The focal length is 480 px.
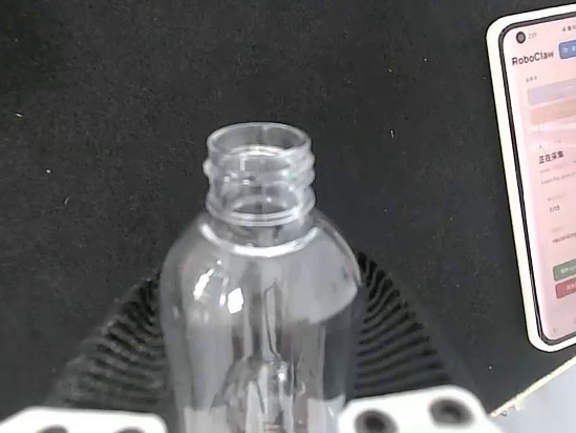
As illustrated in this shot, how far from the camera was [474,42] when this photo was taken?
0.688 feet

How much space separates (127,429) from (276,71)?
5.76 inches

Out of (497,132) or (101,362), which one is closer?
(101,362)

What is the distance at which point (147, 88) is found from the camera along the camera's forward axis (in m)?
0.178

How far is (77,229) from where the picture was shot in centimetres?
18.0

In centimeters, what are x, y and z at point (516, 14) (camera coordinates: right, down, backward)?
(10.4, -9.2, -21.3)

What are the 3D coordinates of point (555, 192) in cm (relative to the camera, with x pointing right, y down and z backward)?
(13.0, -1.2, -23.1)

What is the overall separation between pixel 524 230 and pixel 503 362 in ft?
0.221

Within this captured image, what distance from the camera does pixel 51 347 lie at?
0.604ft

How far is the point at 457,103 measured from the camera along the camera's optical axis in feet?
0.697

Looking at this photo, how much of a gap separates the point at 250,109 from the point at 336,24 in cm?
5.0

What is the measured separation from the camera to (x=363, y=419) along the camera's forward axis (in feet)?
0.262

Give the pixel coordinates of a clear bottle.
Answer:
(260, 300)

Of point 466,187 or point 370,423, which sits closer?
point 370,423

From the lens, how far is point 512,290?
23.6 cm

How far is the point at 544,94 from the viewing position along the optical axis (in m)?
0.221

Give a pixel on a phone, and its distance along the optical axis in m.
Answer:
(575, 169), 0.232 m

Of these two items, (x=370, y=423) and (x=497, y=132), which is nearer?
(x=370, y=423)

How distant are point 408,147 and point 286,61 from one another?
2.59 inches
